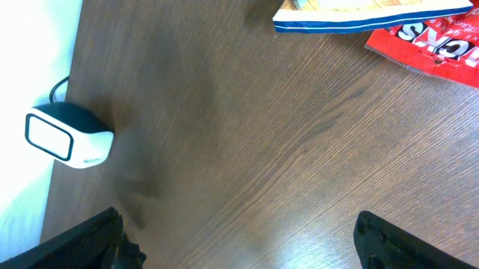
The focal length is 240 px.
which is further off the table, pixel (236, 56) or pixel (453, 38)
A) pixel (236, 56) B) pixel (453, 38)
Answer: B
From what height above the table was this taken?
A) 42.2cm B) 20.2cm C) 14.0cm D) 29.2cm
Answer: D
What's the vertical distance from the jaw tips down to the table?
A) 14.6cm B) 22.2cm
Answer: B
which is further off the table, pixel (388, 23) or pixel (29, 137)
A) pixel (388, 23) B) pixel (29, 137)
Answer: B
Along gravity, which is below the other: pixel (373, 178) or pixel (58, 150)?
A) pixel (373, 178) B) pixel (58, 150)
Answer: A
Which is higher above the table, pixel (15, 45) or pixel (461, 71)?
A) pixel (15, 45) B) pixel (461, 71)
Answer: A
